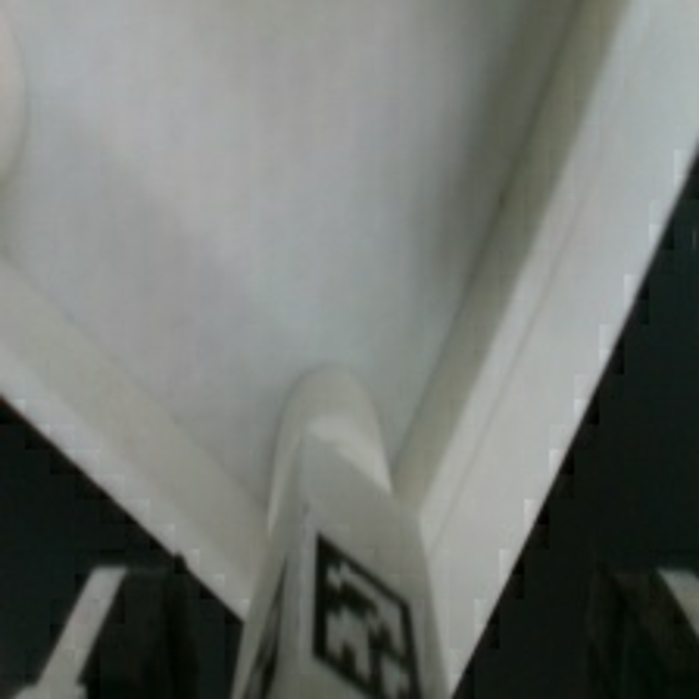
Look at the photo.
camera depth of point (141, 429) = 134 mm.
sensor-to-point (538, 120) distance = 140 mm.
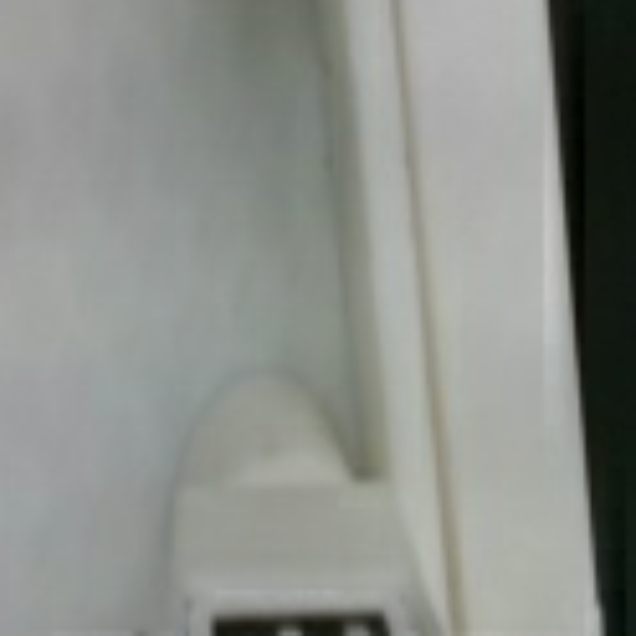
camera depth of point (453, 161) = 118 mm.
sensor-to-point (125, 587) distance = 143 mm.
